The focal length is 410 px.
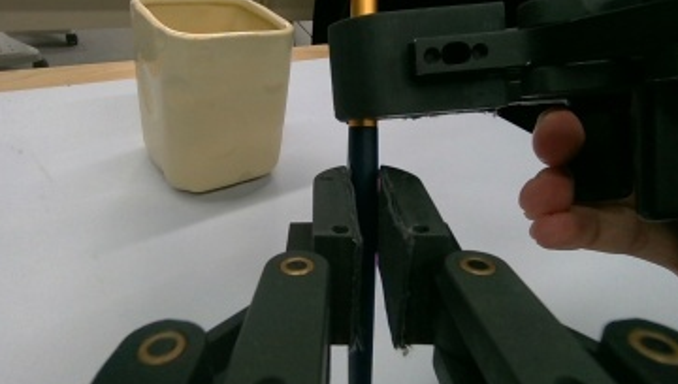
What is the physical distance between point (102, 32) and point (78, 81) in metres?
1.92

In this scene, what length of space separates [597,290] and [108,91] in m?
0.42

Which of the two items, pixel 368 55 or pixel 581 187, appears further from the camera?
pixel 581 187

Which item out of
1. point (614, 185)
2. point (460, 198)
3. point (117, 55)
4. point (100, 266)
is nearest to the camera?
point (614, 185)

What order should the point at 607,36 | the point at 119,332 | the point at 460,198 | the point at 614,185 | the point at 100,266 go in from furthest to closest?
the point at 460,198
the point at 100,266
the point at 119,332
the point at 614,185
the point at 607,36

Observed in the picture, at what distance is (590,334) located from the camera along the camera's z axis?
9.52 inches

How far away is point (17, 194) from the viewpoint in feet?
0.79

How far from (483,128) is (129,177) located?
352 mm

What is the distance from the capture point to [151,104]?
24.1 centimetres

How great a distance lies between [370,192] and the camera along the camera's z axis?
0.302 feet

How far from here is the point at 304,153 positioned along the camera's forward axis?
0.34 m

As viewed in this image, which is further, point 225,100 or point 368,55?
point 225,100

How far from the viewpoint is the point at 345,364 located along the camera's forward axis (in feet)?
0.64

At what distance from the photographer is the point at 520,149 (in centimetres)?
42.0

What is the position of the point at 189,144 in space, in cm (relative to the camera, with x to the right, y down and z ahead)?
(-8.9, -2.9, 23.7)

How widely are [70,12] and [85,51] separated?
66.9 centimetres

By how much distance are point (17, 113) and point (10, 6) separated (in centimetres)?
111.7

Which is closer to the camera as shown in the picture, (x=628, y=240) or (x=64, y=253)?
(x=628, y=240)

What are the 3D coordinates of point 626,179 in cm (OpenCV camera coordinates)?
(9.5, -0.4, 13.9)

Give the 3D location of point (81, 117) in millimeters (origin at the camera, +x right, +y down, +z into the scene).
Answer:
(-209, -61, 318)

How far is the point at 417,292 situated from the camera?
0.224ft

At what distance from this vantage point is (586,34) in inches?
3.25

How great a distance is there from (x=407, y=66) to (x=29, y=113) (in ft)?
1.11
